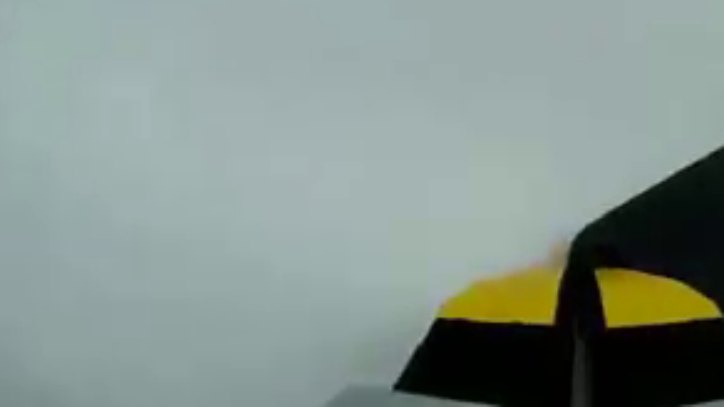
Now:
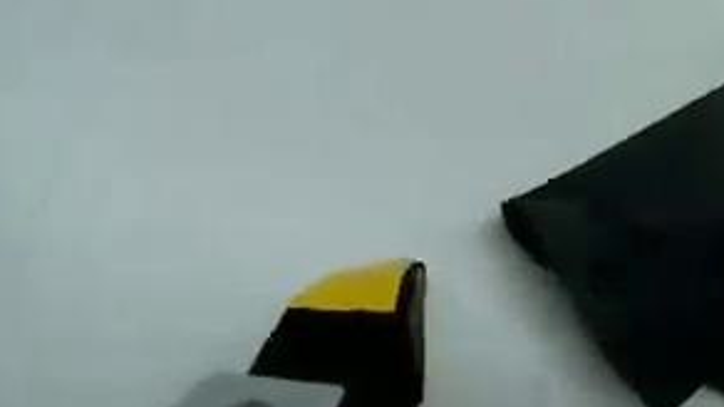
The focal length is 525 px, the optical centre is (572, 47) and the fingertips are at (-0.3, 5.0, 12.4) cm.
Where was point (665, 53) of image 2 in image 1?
out of view
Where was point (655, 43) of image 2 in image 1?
[723, 58]
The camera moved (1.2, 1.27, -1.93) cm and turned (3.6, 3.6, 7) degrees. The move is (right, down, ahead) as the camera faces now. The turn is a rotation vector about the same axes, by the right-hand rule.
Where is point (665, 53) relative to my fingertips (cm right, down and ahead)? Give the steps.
Match in image 1: out of view, so can't triangulate
Estimated depth ≈ 21.3 cm
Right of the camera = (x − centre x) × depth / focal length = (665 − 572) × 21.3 / 525 = 3.8 cm
Down from the camera = (y − centre y) × depth / focal length = (53 − 47) × 21.3 / 525 = 0.2 cm
Offset = (right, down, depth) − fingertips = (3.8, 0.2, 21.3) − (-0.3, 5.0, 12.4) = (4.1, -4.8, 8.9) cm
Would the fingertips close on that exact spot? no
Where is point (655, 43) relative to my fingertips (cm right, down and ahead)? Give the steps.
Match in image 1: (723, 58)
Lens distortion: too large to triangulate
Estimated depth ≈ 21.4 cm
Right of the camera = (x − centre x) × depth / focal length = (655 − 572) × 21.4 / 525 = 3.4 cm
Down from the camera = (y − centre y) × depth / focal length = (43 − 47) × 21.4 / 525 = -0.2 cm
Offset = (right, down, depth) − fingertips = (3.4, -0.2, 21.4) − (-0.3, 5.0, 12.4) = (3.7, -5.2, 9.0) cm
Would the fingertips close on that exact spot? no
